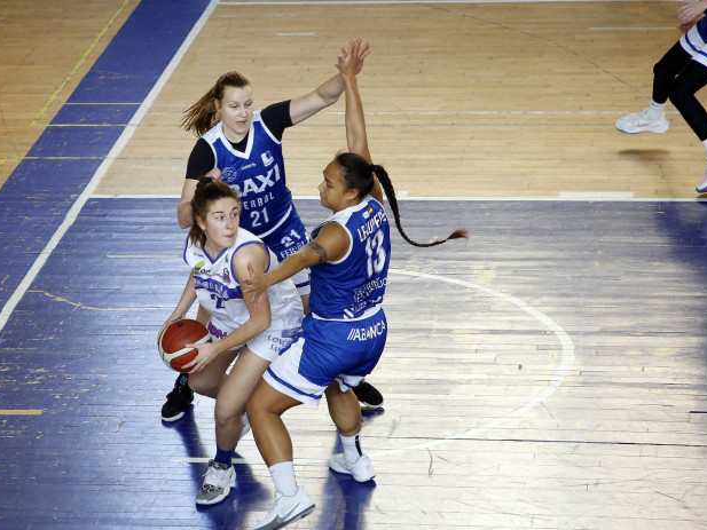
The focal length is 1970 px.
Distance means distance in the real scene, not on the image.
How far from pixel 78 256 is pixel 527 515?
6659 mm

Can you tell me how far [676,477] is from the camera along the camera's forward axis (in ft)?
34.0

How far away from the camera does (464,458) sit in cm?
1086

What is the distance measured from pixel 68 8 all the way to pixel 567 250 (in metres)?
12.6

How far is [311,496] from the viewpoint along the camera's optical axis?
1043 centimetres

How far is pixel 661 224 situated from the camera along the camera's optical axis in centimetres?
1569

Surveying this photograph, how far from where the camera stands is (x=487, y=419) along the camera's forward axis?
11.5 metres

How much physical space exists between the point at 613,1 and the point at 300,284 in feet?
46.3

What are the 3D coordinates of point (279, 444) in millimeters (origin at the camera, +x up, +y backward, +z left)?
(-872, -9543, 361)

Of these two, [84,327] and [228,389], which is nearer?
[228,389]

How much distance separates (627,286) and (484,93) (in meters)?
7.00

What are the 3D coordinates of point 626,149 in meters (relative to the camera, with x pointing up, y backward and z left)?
(1.07, -18.22, -2.52)

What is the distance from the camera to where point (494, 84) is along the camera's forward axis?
21097 mm

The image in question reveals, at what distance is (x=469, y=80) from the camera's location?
70.0 ft

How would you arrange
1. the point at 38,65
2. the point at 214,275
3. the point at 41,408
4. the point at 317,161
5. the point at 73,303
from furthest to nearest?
the point at 38,65, the point at 317,161, the point at 73,303, the point at 41,408, the point at 214,275

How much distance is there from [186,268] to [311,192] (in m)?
2.27

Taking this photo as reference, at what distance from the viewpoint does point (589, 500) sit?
10077 mm

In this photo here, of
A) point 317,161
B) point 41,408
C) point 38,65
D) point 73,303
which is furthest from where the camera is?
point 38,65

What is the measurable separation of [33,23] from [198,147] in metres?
14.7

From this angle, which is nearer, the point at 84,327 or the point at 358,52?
the point at 358,52

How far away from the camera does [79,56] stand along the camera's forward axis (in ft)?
76.5

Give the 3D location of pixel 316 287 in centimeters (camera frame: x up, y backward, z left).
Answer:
(-11, -958, 18)
